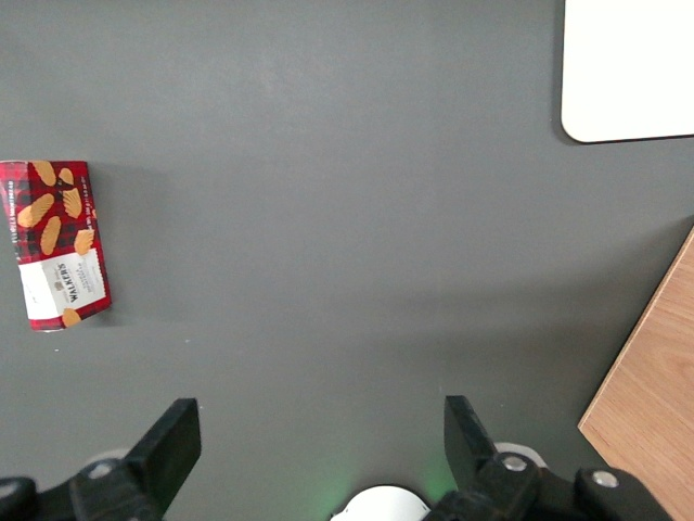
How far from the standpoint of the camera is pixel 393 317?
24.28 inches

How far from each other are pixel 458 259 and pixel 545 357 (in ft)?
0.66

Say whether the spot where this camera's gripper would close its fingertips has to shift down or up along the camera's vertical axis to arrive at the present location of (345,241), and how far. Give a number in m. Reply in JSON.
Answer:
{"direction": "up", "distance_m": 0.087}

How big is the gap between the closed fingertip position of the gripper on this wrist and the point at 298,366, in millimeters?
493

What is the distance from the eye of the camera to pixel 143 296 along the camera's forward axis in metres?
0.63

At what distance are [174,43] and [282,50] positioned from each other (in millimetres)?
142

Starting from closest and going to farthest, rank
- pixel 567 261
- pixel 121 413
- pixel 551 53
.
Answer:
pixel 551 53 → pixel 567 261 → pixel 121 413

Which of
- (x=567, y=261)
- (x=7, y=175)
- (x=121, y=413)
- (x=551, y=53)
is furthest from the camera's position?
(x=121, y=413)

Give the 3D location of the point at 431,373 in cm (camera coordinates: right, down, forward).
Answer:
(12.2, 16.3, 63.5)

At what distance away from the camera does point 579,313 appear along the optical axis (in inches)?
23.75

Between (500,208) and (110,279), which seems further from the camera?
(110,279)

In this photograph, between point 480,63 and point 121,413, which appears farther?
point 121,413

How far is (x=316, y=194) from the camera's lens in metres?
0.58

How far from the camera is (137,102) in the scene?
562mm

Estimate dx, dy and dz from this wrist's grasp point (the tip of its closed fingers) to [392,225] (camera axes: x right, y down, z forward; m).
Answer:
(0.070, -0.109, 0.422)

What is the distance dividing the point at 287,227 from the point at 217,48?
9.78 inches

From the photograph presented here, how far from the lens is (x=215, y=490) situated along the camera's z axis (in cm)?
70.2

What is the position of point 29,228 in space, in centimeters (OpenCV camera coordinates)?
(-38.8, -4.6, 50.7)

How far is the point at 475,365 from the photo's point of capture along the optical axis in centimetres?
62.9

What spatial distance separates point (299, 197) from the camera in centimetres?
58.2

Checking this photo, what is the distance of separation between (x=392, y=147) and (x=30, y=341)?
24.60 inches

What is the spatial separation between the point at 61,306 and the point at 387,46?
536 mm

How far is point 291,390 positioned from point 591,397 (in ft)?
1.50

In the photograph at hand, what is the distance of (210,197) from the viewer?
0.59m

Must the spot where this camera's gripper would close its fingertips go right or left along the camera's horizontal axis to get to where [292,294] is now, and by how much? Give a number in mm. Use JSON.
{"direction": "left", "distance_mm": 72}

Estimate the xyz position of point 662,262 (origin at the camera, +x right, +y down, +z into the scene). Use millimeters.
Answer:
(434, -6, 581)

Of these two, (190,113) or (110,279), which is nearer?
(190,113)
